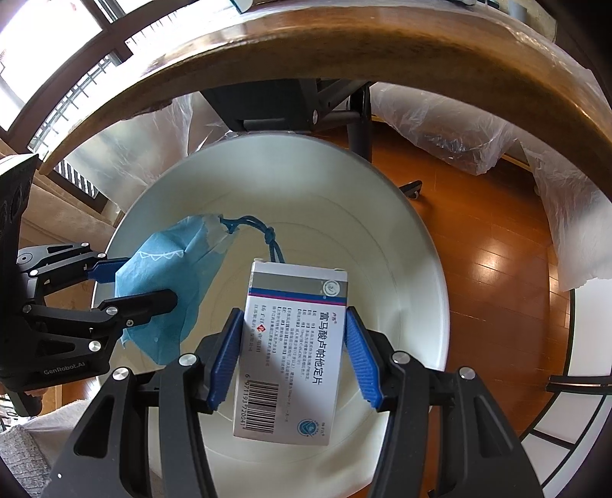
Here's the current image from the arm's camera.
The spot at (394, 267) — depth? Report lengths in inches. Roughly 5.6 inches from the viewpoint.
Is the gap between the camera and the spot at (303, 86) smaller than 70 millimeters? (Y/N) N
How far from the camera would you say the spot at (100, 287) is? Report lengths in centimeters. About 16.2 centimeters from the camera.
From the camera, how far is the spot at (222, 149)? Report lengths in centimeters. Somewhere near 18.0 centimeters.
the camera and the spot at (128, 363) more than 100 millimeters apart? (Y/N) Y
